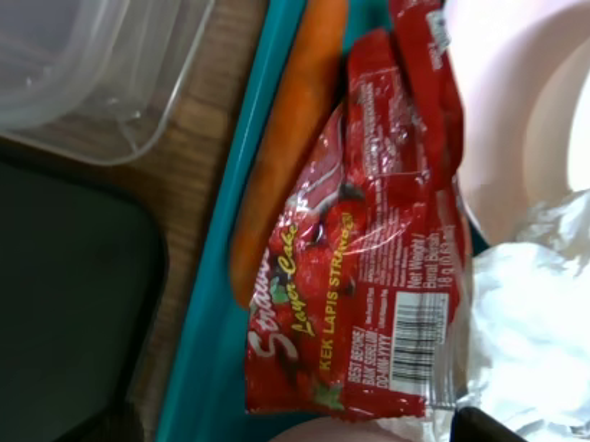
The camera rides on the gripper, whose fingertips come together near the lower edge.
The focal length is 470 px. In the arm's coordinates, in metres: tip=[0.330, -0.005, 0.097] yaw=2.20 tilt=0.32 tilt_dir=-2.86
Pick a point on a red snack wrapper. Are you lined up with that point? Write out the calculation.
Red snack wrapper: at (359, 318)
Going straight down, the gripper lands at: (276, 345)
Error right in the image ≈ 0.028 m
Error up in the image ≈ 0.006 m
Image right, in the arm's axes = (cos(yaw), sin(yaw)) = (cos(2.20), sin(2.20)) = (-0.589, 0.808)
Image up, in the arm's axes = (-sin(yaw), cos(yaw)) = (-0.808, -0.589)
Move = error right × image right + error up × image up = 0.028 × (-0.589, 0.808) + 0.006 × (-0.808, -0.589) = (-0.021, 0.019) m
Goal = tip + move = (0.330, -0.005) + (-0.021, 0.019) = (0.309, 0.014) m
Length of the move = √((-0.021)² + 0.019²) = 0.028 m
Lined up (within 0.02 m)? 0.028 ≥ 0.02, so no
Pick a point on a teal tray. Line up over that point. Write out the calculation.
Teal tray: at (207, 436)
Going straight down, the gripper lands at: (276, 345)
Error right in the image ≈ -0.025 m
Error up in the image ≈ -0.058 m
Image right, in the arm's axes = (cos(yaw), sin(yaw)) = (cos(2.20), sin(2.20)) = (-0.589, 0.808)
Image up, in the arm's axes = (-sin(yaw), cos(yaw)) = (-0.808, -0.589)
Move = error right × image right + error up × image up = -0.025 × (-0.589, 0.808) + (-0.058) × (-0.808, -0.589) = (0.062, 0.014) m
Goal = tip + move = (0.330, -0.005) + (0.062, 0.014) = (0.392, 0.009) m
Length of the move = √(0.062² + 0.014²) = 0.064 m
Lined up before the move (within 0.02 m)? 0.064 ≥ 0.02, so no
